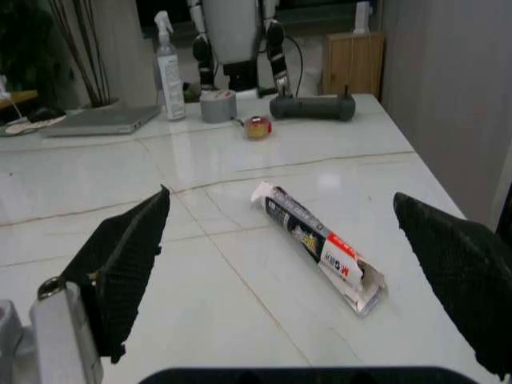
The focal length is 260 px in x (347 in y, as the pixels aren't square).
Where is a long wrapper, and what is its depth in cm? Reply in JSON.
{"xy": [353, 275], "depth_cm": 24.8}
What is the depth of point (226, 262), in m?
0.313
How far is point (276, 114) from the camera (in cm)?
68.0
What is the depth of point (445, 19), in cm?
75.0
